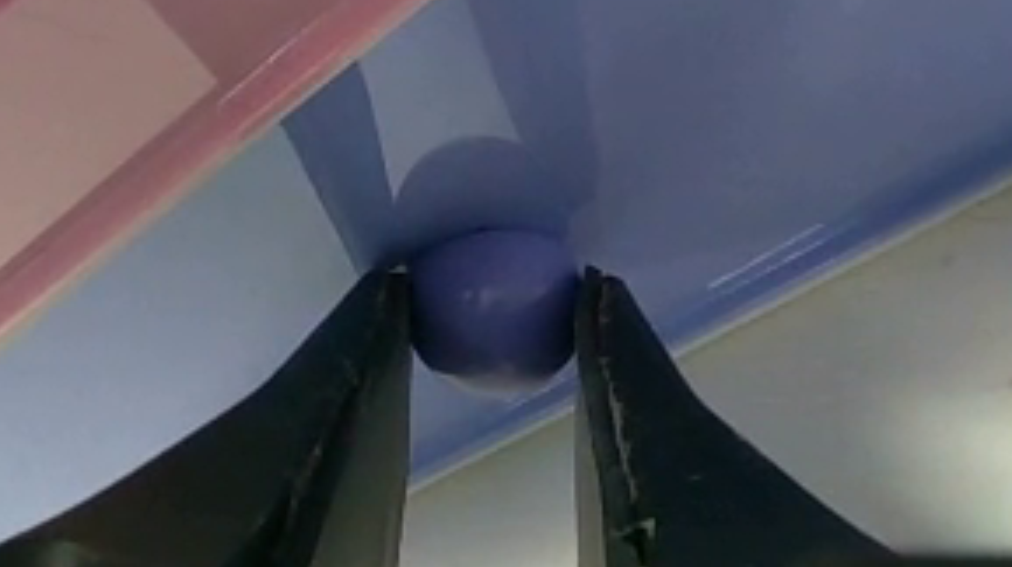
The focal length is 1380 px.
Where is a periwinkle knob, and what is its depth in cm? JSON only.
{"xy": [488, 299], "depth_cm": 14.1}
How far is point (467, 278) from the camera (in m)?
0.142
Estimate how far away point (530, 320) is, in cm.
14.2
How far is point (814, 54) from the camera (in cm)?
13.0
